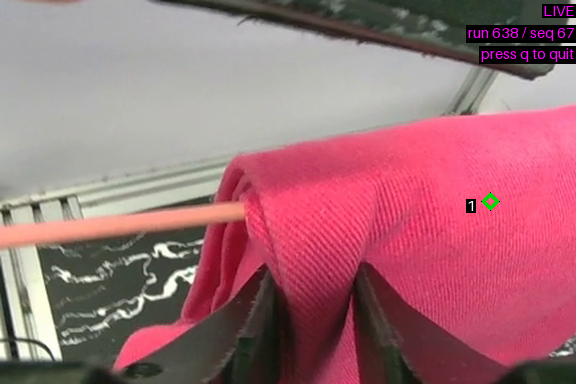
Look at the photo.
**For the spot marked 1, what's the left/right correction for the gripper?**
right: 5.1 centimeters

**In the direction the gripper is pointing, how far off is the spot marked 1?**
about 1.7 centimeters

